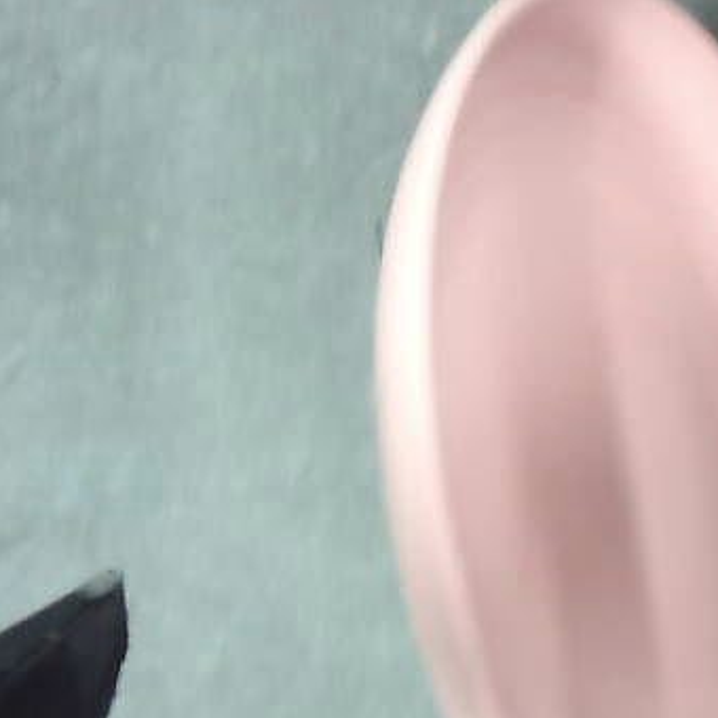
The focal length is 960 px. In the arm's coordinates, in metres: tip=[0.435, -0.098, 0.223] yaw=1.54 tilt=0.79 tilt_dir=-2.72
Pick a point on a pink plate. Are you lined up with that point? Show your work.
Pink plate: pixel (628, 495)
Where the gripper would land if lowered straight down: (691, 643)
Gap right in the picture ≈ -0.009 m
Gap up in the picture ≈ 0.033 m
Picture right, in the arm's axes = (cos(yaw), sin(yaw)) = (cos(1.54), sin(1.54)) = (0.031, 1.000)
Picture up, in the arm's axes = (-sin(yaw), cos(yaw)) = (-1.000, 0.031)
Move = gap right × picture right + gap up × picture up = -0.009 × (0.031, 1.000) + 0.033 × (-1.000, 0.031) = (-0.033, -0.008) m
New position = tip + move = (0.435, -0.098) + (-0.033, -0.008) = (0.402, -0.106) m
Distance to move = √((-0.033)² + (-0.008)²) = 0.034 m
Lined up (within 0.02 m)? 0.034 ≥ 0.02, so no
